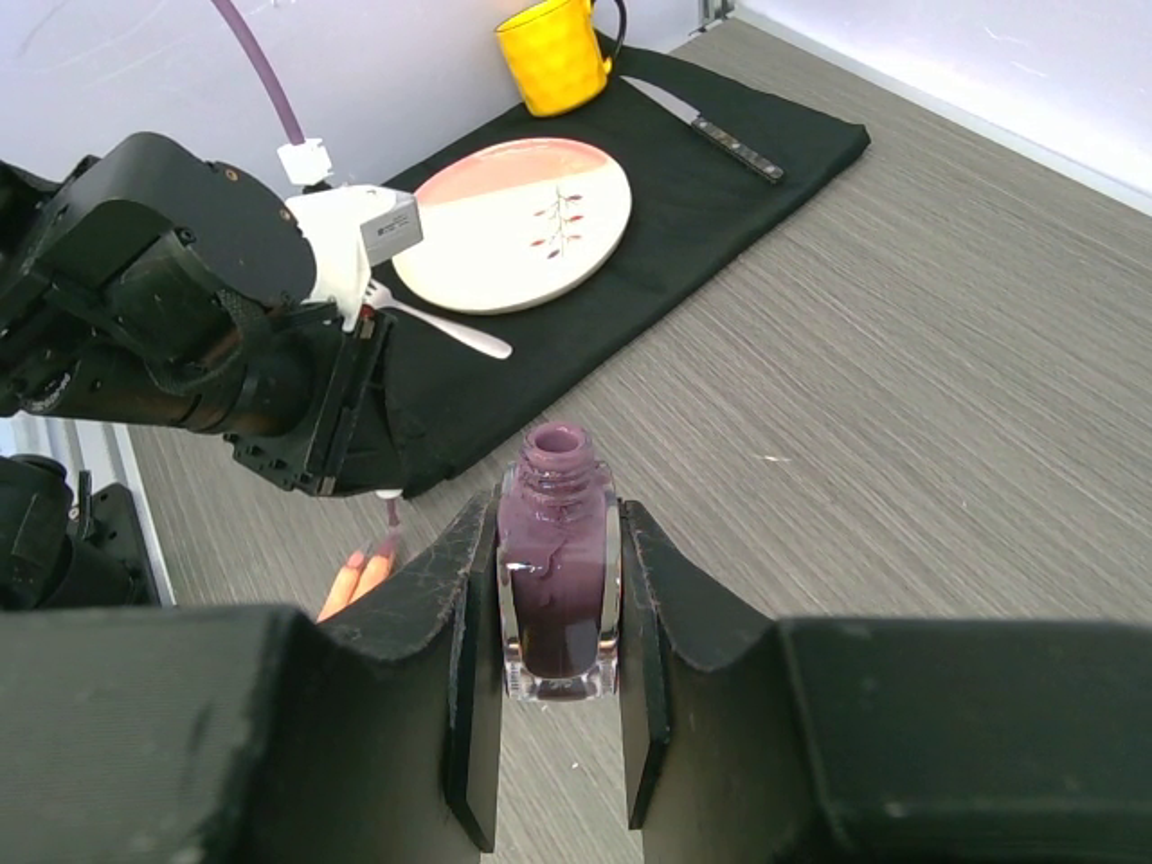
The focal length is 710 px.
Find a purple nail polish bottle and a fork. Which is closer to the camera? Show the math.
Purple nail polish bottle: at (558, 558), depth ≈ 11.3 cm
Fork: at (490, 342), depth ≈ 53.0 cm
Comparison: 11.3 < 53.0
Answer: purple nail polish bottle
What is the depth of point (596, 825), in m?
0.35
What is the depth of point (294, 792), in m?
0.04
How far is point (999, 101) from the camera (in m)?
0.56
